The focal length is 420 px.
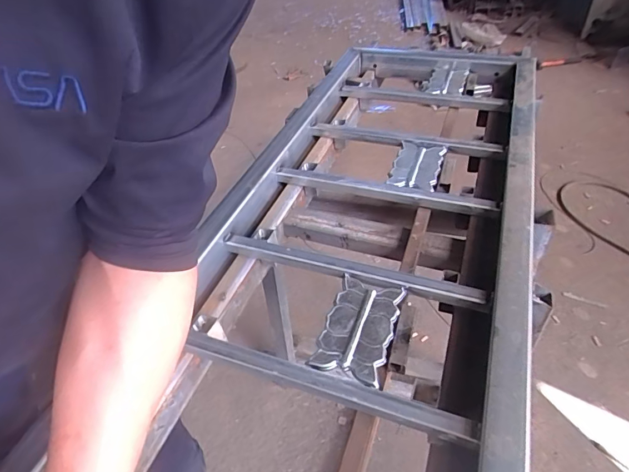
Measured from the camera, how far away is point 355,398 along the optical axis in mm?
418

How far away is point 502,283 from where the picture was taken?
49.4cm

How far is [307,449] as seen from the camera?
1.217 metres

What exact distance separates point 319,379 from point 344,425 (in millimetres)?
935

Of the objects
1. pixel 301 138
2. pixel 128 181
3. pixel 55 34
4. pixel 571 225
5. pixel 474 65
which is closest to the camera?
pixel 55 34

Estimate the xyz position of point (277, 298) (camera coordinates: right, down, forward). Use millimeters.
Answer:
(-90, 152, 1022)

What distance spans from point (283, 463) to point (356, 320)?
0.892 metres

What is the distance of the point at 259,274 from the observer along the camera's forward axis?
65.5 centimetres

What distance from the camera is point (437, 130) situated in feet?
8.774

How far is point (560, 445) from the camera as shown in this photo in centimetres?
124.0

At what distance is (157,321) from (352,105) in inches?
30.02

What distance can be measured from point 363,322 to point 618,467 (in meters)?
1.235

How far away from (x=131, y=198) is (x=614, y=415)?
1.606m

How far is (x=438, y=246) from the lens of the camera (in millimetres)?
634

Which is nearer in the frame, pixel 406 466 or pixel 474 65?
pixel 474 65

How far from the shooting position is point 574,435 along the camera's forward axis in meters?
1.277

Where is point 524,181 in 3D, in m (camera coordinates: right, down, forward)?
(0.314, -0.081, 0.623)

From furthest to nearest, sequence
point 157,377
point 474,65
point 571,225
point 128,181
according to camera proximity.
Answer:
point 571,225 → point 474,65 → point 157,377 → point 128,181

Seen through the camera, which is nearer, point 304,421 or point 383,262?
point 383,262

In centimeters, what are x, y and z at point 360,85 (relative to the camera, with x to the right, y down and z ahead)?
(11.1, -35.9, 99.6)

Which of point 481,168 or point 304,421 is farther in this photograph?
point 304,421

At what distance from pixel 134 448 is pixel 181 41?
0.949 feet

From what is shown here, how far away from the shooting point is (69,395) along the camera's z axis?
1.025ft
